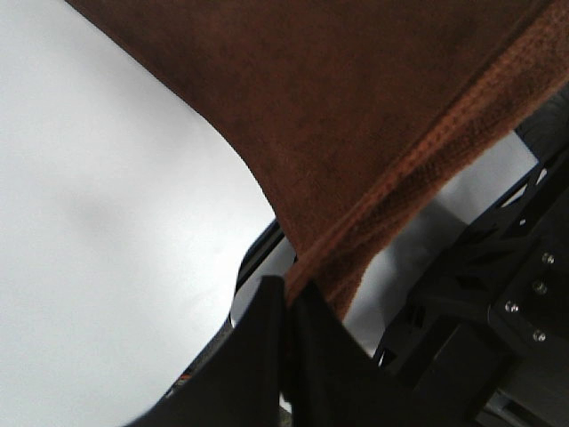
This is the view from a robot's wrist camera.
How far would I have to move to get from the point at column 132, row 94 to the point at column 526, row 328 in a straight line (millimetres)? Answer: 348mm
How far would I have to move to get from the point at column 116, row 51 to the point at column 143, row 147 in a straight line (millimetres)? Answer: 63mm
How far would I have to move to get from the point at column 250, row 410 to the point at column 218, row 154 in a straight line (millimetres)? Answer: 257mm
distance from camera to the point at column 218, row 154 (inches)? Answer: 12.2in
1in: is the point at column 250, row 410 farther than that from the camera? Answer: Yep
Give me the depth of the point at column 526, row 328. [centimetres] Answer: 35.6cm
